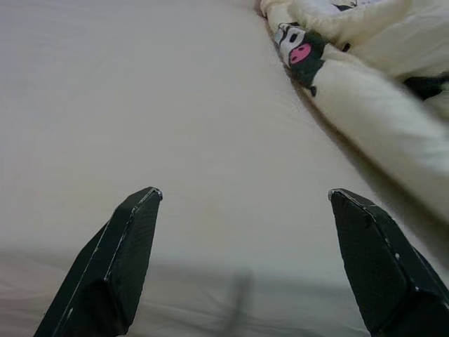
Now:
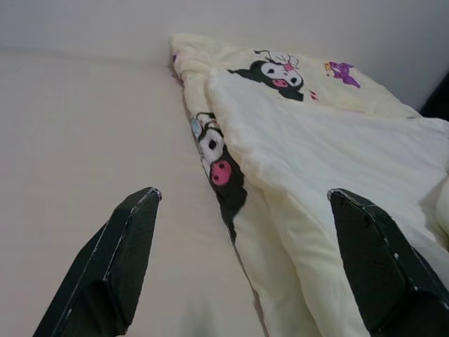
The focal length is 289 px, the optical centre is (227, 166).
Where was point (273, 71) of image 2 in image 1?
hidden
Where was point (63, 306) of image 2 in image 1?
on the gripper
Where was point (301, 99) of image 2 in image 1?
hidden
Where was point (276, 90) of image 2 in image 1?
hidden
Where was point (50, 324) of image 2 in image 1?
on the gripper
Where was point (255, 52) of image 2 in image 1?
out of view
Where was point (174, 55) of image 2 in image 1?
out of view
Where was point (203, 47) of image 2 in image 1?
out of view
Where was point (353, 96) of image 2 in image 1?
out of view
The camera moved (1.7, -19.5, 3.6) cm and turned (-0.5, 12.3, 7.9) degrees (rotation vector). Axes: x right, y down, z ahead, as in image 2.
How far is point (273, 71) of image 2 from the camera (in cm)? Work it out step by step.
Same point in image 1: hidden, so can't triangulate
Depth ≈ 78.8 cm
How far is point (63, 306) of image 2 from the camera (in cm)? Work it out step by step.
Same point in image 1: it moves with the camera, so can't triangulate
Depth ≈ 6.0 cm
